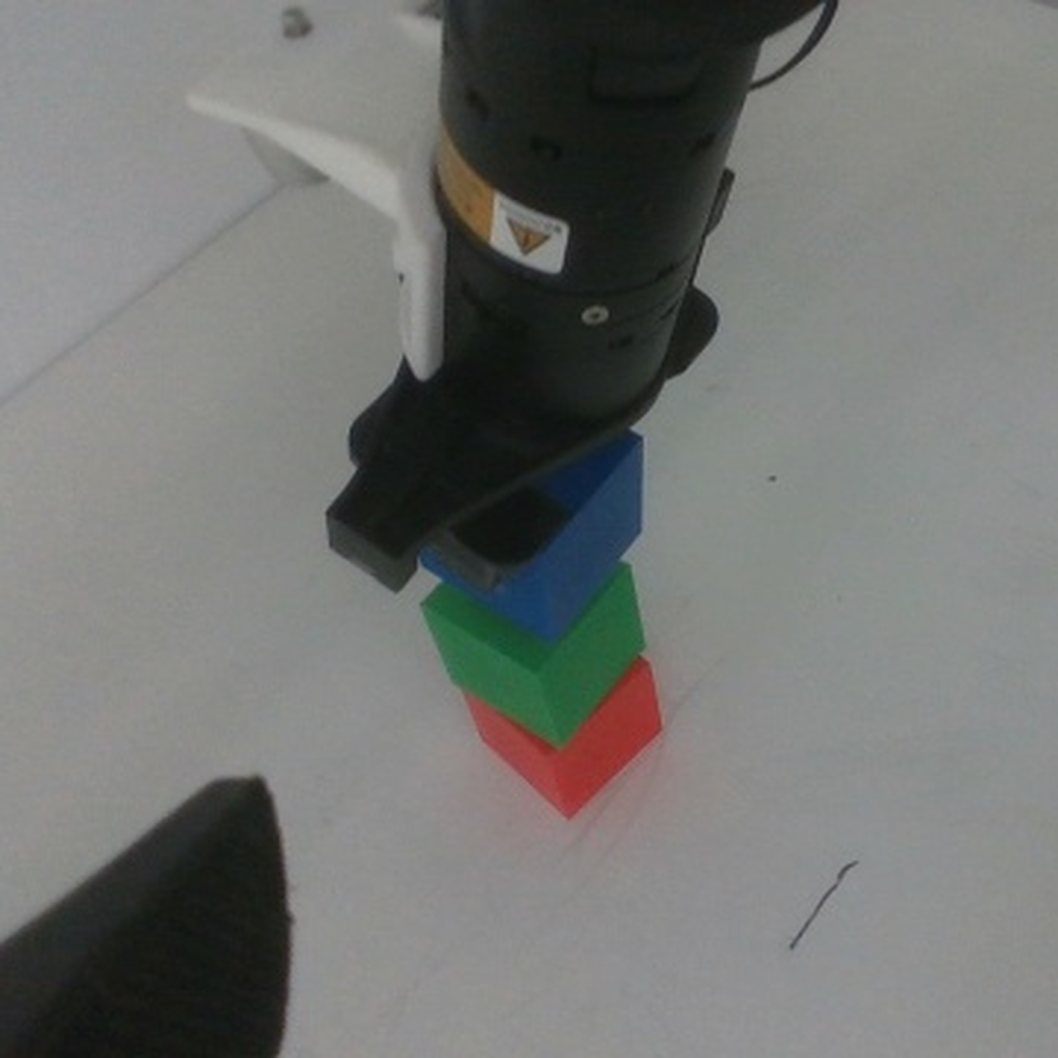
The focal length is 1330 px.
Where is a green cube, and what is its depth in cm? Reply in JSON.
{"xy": [545, 680], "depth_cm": 41.2}
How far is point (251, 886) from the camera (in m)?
0.111
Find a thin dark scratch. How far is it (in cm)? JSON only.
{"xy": [850, 862], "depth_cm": 47.7}
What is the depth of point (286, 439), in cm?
65.5
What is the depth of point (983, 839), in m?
0.476
